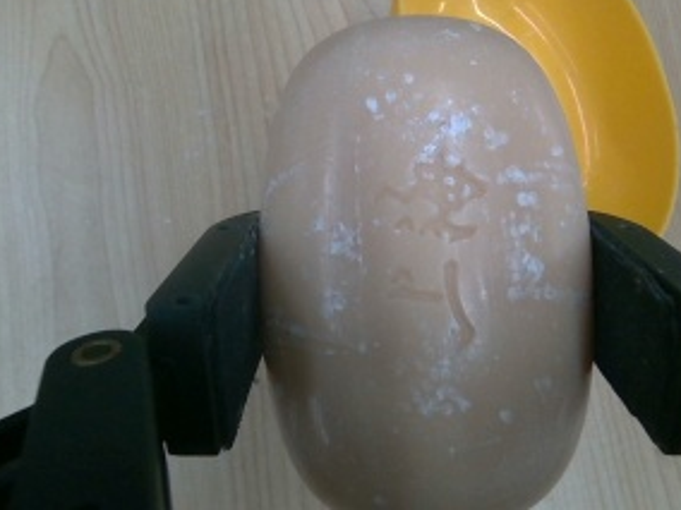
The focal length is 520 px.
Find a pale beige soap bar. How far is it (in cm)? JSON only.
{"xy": [425, 240], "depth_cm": 7.6}
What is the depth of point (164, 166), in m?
0.200
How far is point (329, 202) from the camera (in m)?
0.078
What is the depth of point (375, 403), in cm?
7.5
